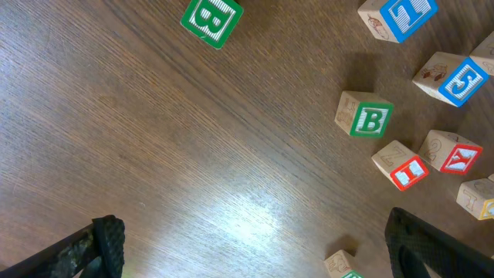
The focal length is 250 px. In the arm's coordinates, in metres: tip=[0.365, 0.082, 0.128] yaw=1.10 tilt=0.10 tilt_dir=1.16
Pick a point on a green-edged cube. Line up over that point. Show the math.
Green-edged cube: pixel (364, 111)
Going straight down, the gripper lands at: (231, 110)
Gap right in the picture: about 0.103 m
Gap up in the picture: about 0.007 m
Picture right, in the arm's axes = (cos(yaw), sin(yaw)) = (cos(1.10), sin(1.10)) = (0.454, 0.891)
Picture up, in the arm's axes = (-sin(yaw), cos(yaw)) = (-0.891, 0.454)
Move = gap right * picture right + gap up * picture up = 0.103 * (0.454, 0.891) + 0.007 * (-0.891, 0.454) = (0.041, 0.095) m
New position = tip + move = (0.365, 0.082) + (0.041, 0.095) = (0.406, 0.177) m
Distance to move = sqrt(0.041^2 + 0.095^2) = 0.103 m
Lined up before the move (within 0.02 m)? 0.103 >= 0.02, so no
